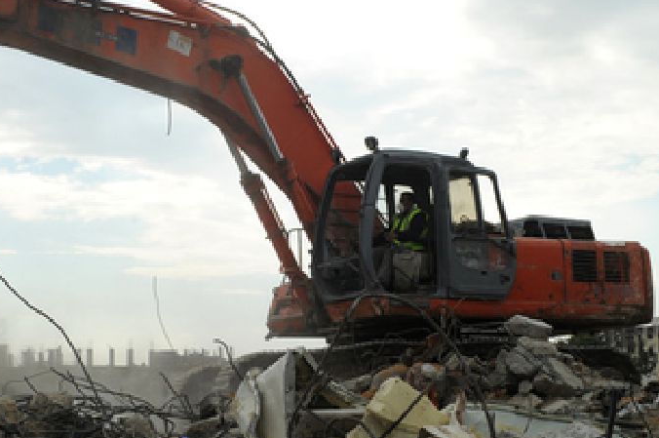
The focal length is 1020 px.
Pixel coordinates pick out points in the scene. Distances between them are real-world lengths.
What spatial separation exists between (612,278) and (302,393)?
20.8 feet

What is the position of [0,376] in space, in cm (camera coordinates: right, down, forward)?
(-416, 198, 1251)

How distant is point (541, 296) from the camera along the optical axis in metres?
9.67

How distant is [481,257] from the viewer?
9021mm

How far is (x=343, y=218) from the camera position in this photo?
9390 mm

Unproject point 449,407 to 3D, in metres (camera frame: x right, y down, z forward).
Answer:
(0.67, 1.06, 5.73)

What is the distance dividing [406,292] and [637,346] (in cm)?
1478

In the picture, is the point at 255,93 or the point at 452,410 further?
the point at 255,93

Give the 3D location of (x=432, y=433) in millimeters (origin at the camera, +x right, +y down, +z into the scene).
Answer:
(463, 970, 4608)

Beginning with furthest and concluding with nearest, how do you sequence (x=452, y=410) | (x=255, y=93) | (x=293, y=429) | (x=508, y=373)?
(x=255, y=93), (x=508, y=373), (x=452, y=410), (x=293, y=429)

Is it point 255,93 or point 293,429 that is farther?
point 255,93

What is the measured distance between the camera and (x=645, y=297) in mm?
10560

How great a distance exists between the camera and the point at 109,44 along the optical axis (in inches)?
368

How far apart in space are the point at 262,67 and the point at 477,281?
2980mm

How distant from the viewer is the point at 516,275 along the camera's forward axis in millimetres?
9410

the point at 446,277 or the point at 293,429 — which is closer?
the point at 293,429

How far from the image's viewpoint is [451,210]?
29.2 ft

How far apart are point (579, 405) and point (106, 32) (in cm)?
525

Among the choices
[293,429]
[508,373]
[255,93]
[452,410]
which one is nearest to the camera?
[293,429]

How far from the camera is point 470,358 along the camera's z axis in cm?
867

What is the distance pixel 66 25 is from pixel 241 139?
1961mm

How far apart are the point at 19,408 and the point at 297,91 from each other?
527 cm

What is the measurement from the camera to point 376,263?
8724mm
